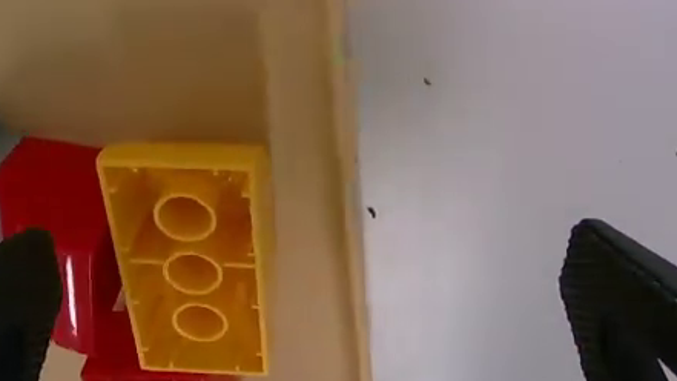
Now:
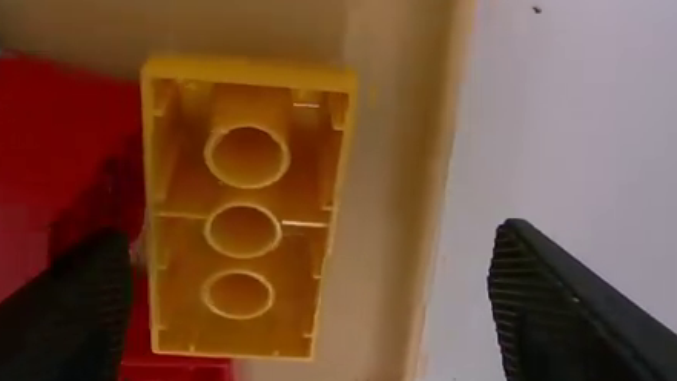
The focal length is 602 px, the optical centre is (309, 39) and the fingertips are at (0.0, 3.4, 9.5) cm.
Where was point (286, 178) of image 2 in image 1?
[217, 232]
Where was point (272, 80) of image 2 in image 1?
[192, 163]
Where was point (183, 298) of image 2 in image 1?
[159, 327]
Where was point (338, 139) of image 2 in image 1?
[247, 203]
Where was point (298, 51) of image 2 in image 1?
[232, 125]
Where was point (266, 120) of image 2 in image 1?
[194, 191]
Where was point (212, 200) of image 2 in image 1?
[166, 250]
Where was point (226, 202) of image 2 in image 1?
[176, 251]
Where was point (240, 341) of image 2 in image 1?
[208, 360]
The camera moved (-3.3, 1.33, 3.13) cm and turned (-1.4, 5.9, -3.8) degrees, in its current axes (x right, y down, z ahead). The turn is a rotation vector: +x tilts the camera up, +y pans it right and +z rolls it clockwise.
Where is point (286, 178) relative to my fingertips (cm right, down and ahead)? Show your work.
In image 1: (217, 232)
Lens distortion: small
With the camera's turn undone = (217, 232) rotated by (1.4, -5.9, 3.8) degrees = (141, 211)
Disparity in x = 141 − 286 = -145 px
Pixels from centre = 141 − 309 = -168 px
Depth = (focal length × move right − pixels from centre × move ahead) / disparity = (602 × (-3.3) − (-168) × 3.13) / (-145) = (-1986.6 − (-525.84)) / (-145) = -1460.76 / (-145) = 10.1 cm
Right of the camera = (x − centre x) × depth / focal length = (286 − 309) × 10.1 / 602 = -0.4 cm
Down from the camera = (y − centre y) × depth / focal length = (178 − 39) × 10.1 / 602 = 2.3 cm
From the fingertips = (right, down, depth) − fingertips = (-0.4, 2.3, 10.1) − (0.0, 3.4, 9.5) = (-0.4, -1.1, 0.6) cm
Between the fingers? maybe
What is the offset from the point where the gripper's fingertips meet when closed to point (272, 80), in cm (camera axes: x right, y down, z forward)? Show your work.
In image 1: (192, 163)
Lens distortion: small
With the camera's turn undone = (192, 163) rotated by (1.4, -5.9, 3.8) degrees = (119, 141)
Disparity in x = 119 − 272 = -153 px
Pixels from centre = 119 − 309 = -190 px
Depth = (focal length × move right − pixels from centre × move ahead) / disparity = (602 × (-3.3) − (-190) × 3.13) / (-153) = (-1986.6 − (-594.7)) / (-153) = -1391.9 / (-153) = 9.1 cm
Right of the camera = (x − centre x) × depth / focal length = (272 − 309) × 9.1 / 602 = -0.6 cm
Down from the camera = (y − centre y) × depth / focal length = (80 − 39) × 9.1 / 602 = 0.6 cm
From the fingertips = (right, down, depth) − fingertips = (-0.6, 0.6, 9.1) − (0.0, 3.4, 9.5) = (-0.6, -2.8, -0.4) cm
Between the fingers? no
